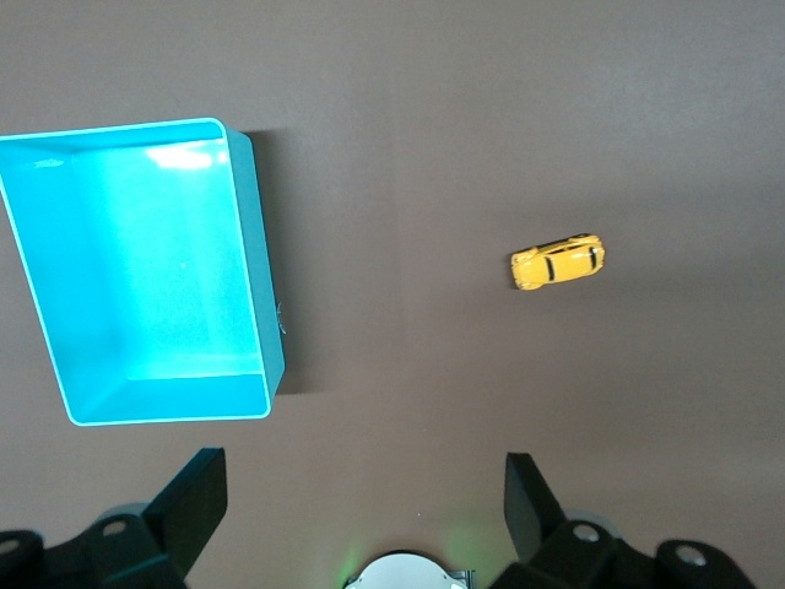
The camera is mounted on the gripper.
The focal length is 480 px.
If you kept only the pixel columns with index above width / 2, would the car still be visible?
Yes
If this photo were flipped top to bottom, which half would the bin @ (258, 271) appear in, left or right?
Left
If the robot turns its camera a little to the right, does the car move toward the middle of the view?
Yes
